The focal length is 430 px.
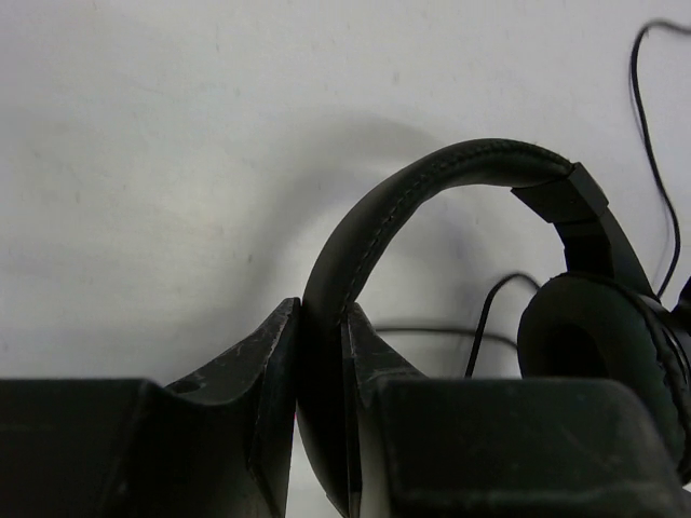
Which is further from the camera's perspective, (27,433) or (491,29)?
(491,29)

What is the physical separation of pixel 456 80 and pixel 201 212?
0.159 m

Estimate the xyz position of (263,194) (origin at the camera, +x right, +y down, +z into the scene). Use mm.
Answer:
(-32, -29, 182)

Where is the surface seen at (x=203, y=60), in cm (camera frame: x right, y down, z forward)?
(-5.4, -8.2, 17.1)

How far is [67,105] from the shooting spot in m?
0.148

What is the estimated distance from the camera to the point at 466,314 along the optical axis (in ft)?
0.780

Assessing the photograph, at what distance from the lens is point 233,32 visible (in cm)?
17.7

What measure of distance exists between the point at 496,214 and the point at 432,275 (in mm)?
60

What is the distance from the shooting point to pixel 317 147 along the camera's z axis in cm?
19.5

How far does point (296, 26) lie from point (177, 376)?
0.159 m

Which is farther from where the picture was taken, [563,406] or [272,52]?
[272,52]

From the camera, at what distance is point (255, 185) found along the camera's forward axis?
0.593ft

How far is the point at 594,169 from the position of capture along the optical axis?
0.296 m

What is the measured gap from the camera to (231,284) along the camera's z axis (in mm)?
176

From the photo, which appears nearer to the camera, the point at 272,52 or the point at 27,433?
the point at 27,433

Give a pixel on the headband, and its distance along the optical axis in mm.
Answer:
(432, 178), 139 mm

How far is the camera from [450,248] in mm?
232

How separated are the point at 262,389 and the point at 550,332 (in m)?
0.167
